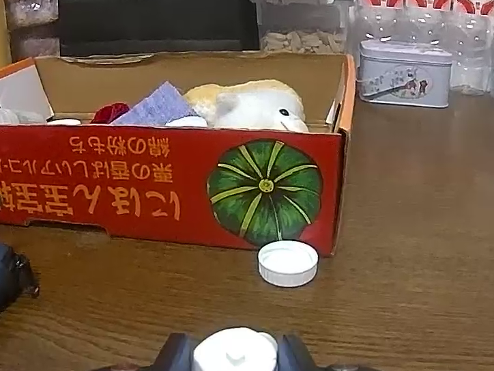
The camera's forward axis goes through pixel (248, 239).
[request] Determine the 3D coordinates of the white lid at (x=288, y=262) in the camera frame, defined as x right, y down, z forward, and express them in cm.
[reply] (2.6, 2.0, 25.1)
